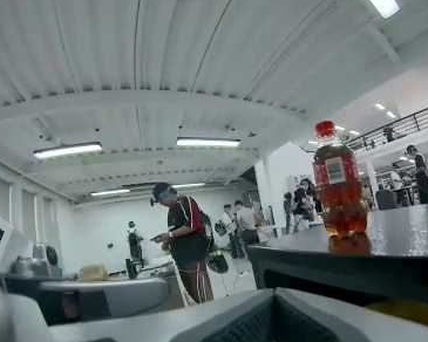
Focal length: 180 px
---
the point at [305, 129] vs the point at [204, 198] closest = the point at [305, 129]
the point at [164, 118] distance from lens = 3.0m
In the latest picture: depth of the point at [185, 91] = 2.5m
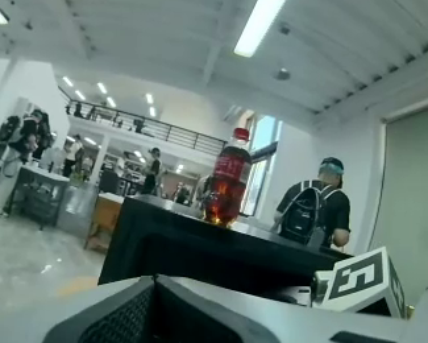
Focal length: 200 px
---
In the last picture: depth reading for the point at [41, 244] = 1.7m
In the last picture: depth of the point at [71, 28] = 1.9m
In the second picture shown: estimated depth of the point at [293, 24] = 1.8m
